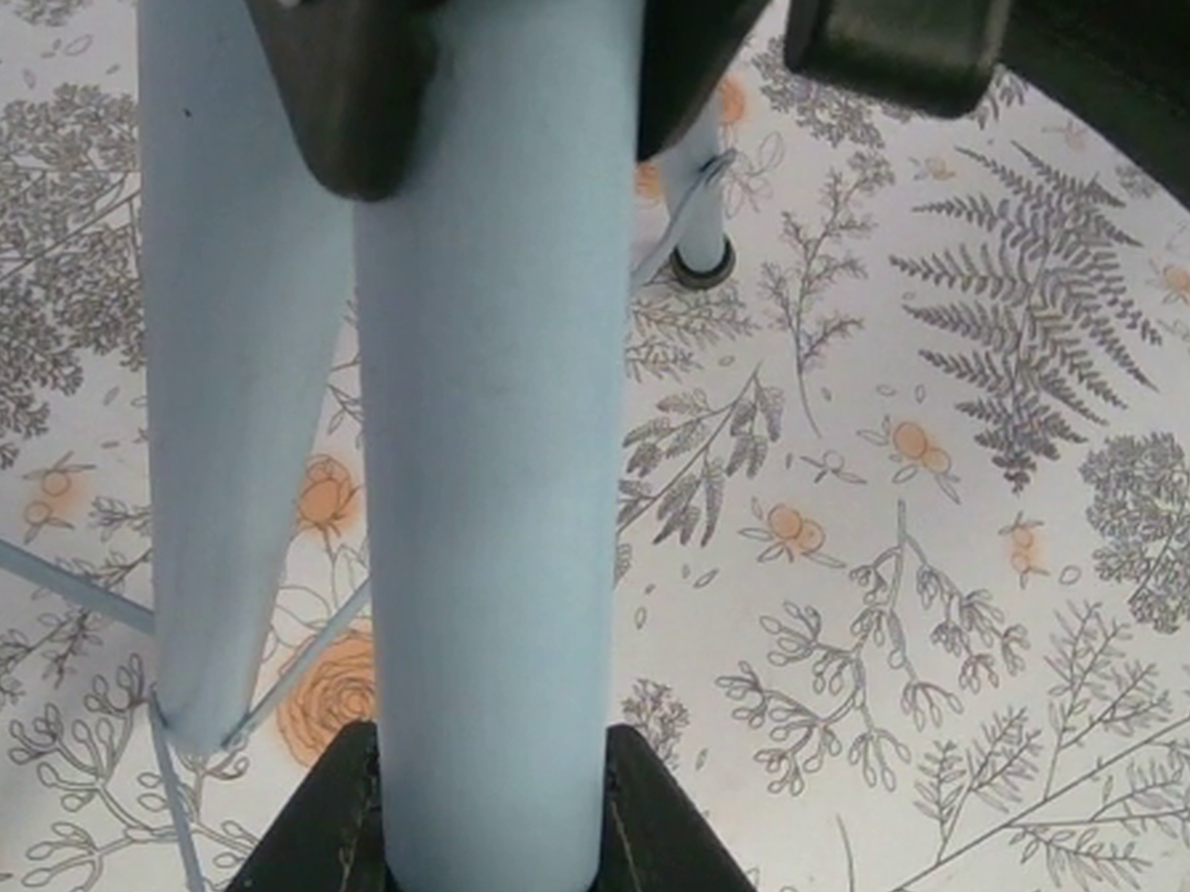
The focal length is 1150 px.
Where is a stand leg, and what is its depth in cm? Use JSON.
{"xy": [495, 248], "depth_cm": 5.6}
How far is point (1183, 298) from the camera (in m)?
0.42
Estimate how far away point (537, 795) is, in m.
0.07
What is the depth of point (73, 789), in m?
0.26
